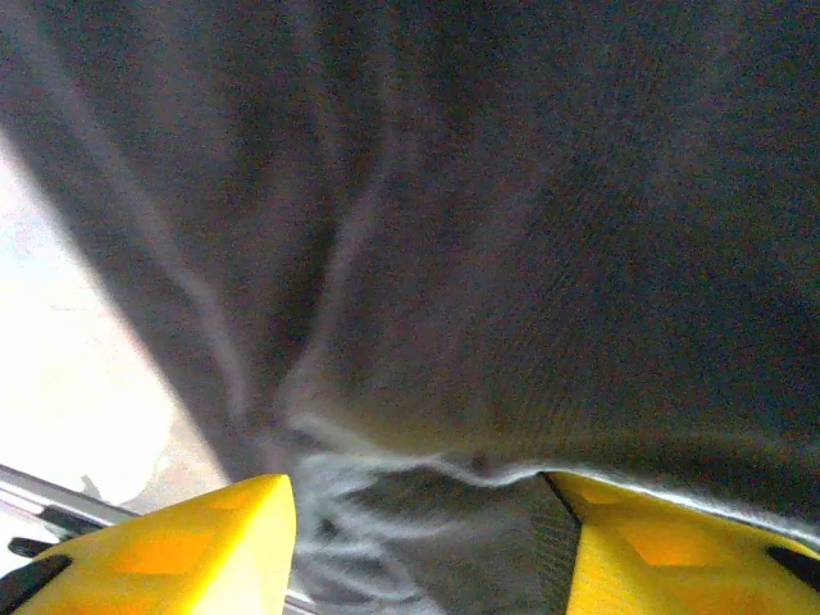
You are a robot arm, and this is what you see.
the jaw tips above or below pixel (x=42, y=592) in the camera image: above
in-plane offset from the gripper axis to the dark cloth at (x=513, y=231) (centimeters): 1.7 to the right, 4.6 up
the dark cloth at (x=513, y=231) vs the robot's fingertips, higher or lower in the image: higher
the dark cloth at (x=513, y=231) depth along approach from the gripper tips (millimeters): 17
